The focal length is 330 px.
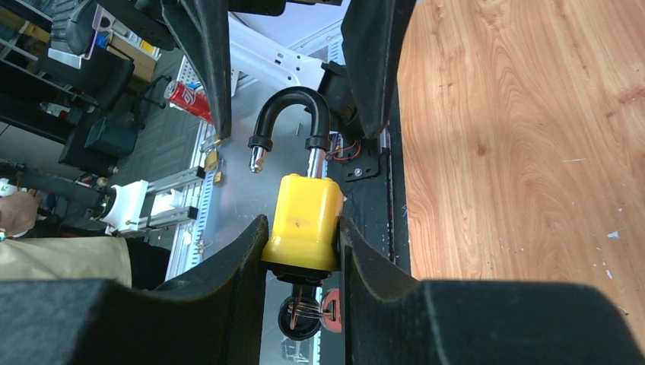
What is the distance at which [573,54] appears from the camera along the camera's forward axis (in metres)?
0.430

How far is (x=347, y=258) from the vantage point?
10.5cm

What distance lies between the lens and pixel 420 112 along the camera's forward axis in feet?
1.768

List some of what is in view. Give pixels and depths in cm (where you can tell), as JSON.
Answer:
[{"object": "key", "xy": [300, 315], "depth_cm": 12.5}, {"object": "yellow padlock", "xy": [304, 217], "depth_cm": 12.0}, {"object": "black shackle", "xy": [293, 107]}]

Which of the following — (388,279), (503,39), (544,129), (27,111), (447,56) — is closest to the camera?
(388,279)

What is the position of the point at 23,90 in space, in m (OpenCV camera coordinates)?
(-3.328, -1.008, 3.644)

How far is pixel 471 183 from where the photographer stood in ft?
1.473

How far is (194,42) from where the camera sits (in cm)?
14.6

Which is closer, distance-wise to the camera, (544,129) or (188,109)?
(544,129)

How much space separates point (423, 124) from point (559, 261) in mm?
266

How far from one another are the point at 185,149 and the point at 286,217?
9.103ft

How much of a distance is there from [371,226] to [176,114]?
2961mm

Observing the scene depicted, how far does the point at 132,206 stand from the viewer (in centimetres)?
93.9

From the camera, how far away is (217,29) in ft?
0.380

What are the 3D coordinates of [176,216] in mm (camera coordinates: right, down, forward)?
(-362, 90, 823)

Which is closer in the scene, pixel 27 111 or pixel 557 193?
pixel 557 193

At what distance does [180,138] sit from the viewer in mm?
2794

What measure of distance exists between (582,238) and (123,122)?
4236 mm
